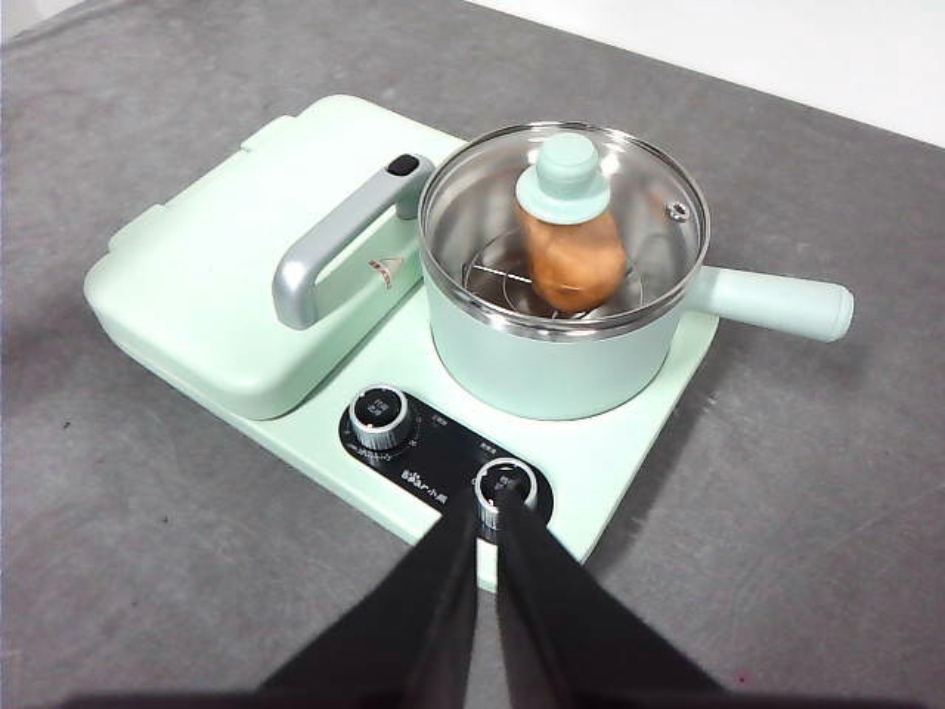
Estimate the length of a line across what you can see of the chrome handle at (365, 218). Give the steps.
Actual size ≈ 13.5 cm
Endpoints: (276, 312), (423, 158)
Size in pixels = √((423 − 276)² + (312 − 158)²) = 213 px
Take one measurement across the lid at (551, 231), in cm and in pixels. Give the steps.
Actual size ≈ 15.2 cm
Endpoints: (421, 231), (708, 231)
Size in pixels = 708 − 421 = 287 px
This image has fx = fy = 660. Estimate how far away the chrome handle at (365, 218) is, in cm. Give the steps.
Distance = focal length × actual size ÷ size in pixels = 660 × 13.5 ÷ 213 = 41.8 cm
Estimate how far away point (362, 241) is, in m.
0.410
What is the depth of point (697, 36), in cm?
68.5
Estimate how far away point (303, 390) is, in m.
0.392
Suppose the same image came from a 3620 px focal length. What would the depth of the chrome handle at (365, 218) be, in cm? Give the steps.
Distance = focal length × actual size ÷ size in pixels = 3620 × 13.5 ÷ 213 = 229.4 cm
